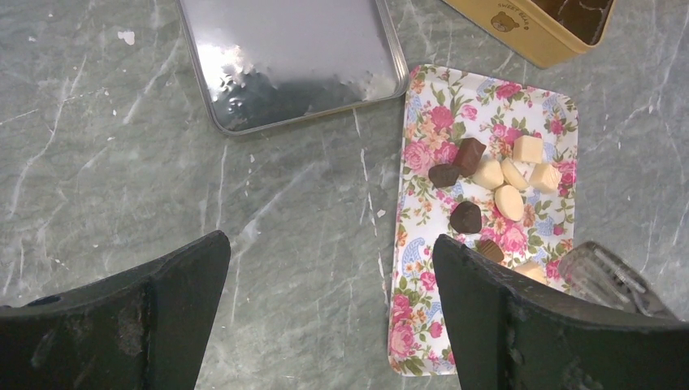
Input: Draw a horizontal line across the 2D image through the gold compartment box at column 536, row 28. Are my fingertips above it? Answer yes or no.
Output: No.
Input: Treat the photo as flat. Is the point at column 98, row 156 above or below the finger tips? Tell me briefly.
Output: In the photo, the point at column 98, row 156 is above the finger tips.
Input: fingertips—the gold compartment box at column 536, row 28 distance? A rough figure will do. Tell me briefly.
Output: It measures 33 cm.
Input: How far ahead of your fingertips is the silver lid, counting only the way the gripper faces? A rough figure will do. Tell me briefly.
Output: Still 21 cm.
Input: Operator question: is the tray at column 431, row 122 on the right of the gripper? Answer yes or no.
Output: Yes
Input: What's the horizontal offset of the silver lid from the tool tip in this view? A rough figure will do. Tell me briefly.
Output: 4 cm to the left, more or less.
